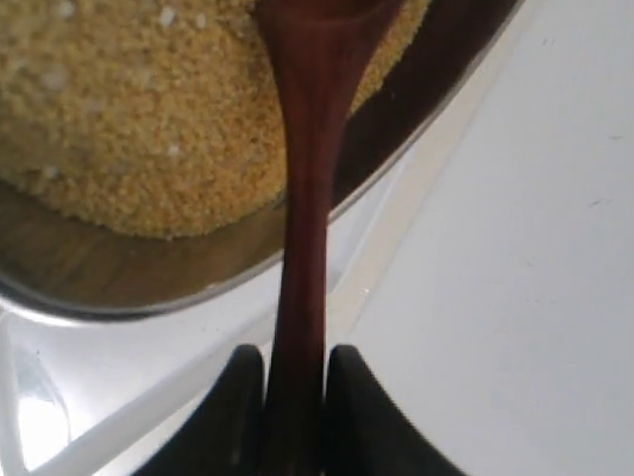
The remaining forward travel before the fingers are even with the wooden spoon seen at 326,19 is 0.7 inches.
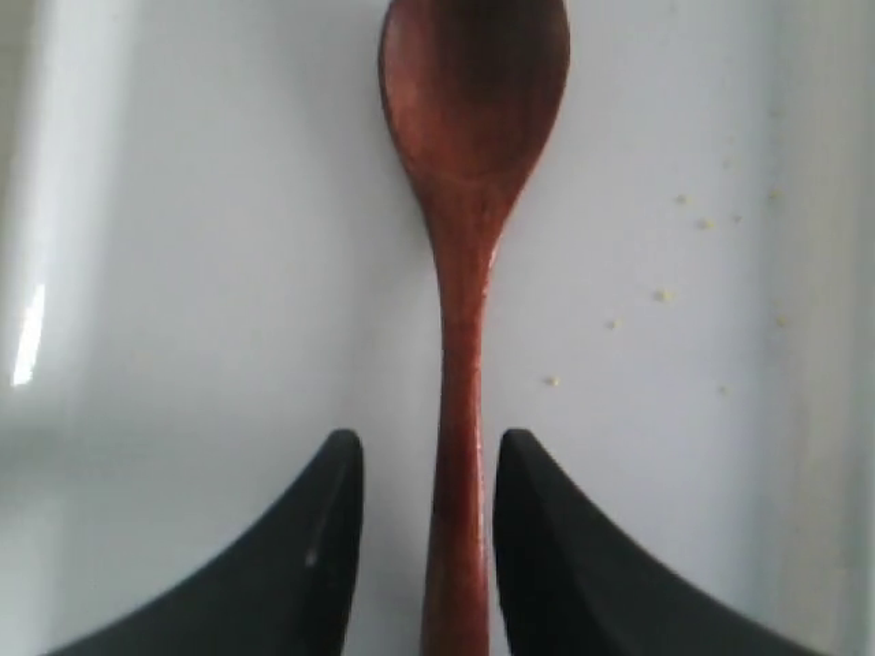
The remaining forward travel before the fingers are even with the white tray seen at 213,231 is 2.3 inches.
